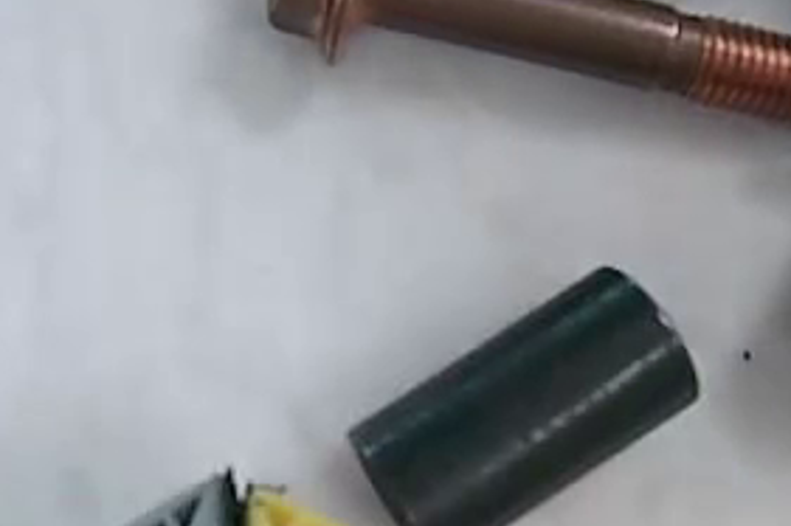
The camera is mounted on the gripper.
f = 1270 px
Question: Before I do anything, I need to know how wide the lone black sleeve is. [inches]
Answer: 0.7 inches

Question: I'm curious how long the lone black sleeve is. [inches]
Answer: 1.5 inches

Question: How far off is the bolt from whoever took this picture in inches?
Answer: 5.8 inches

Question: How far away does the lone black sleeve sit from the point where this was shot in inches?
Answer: 5.6 inches

